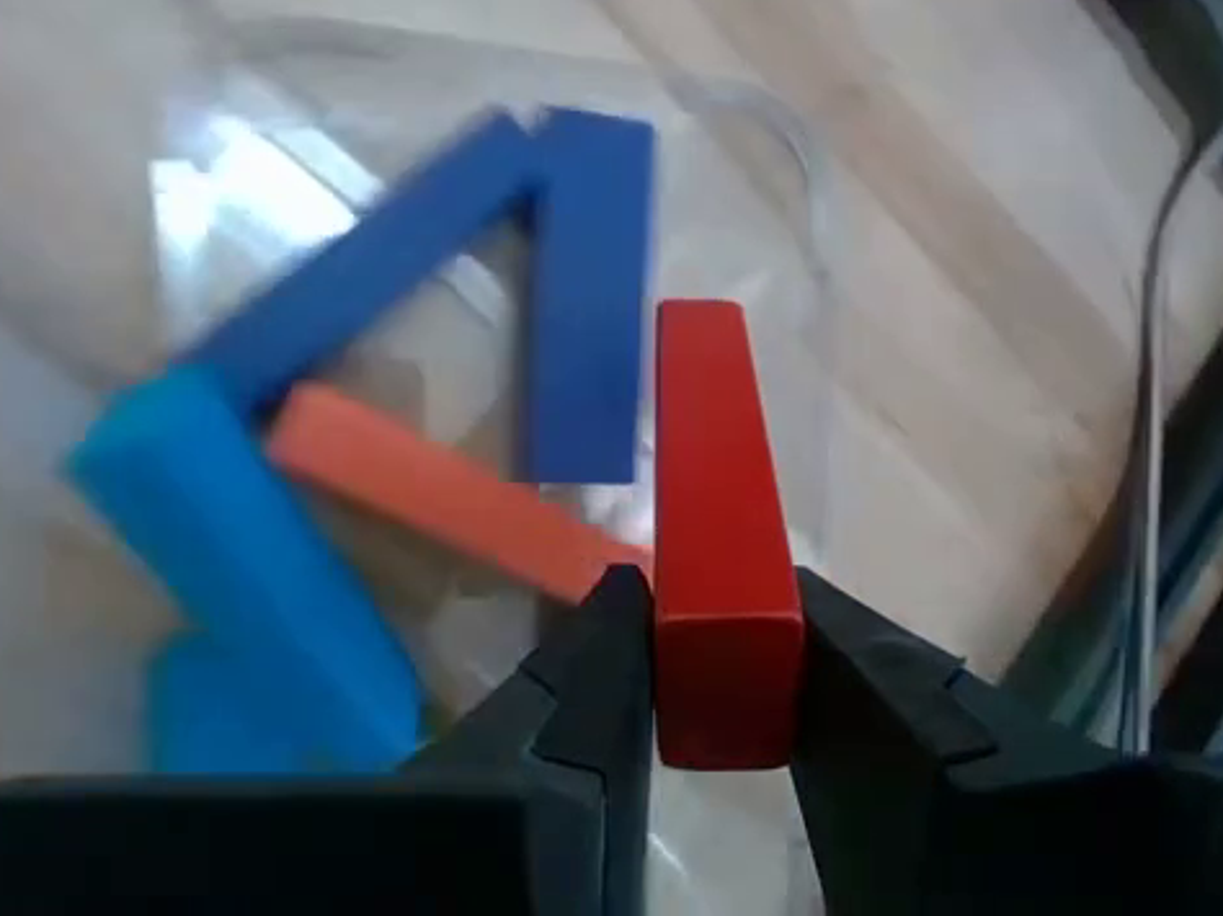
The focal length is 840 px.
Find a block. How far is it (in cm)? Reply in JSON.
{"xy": [728, 630], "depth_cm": 8.7}
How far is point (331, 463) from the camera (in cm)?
14.1
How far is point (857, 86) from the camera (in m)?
0.211
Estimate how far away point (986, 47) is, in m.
0.224
